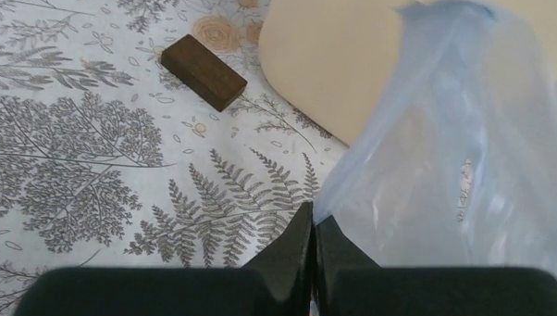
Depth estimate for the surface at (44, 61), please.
About 0.284 m.
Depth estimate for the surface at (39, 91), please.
About 0.274 m.
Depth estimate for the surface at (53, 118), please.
About 0.269 m.
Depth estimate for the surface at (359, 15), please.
About 0.229 m.
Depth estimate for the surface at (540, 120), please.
About 0.147 m.
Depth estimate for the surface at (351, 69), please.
About 0.264 m.
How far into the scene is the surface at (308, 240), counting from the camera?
Estimated at 0.106 m.
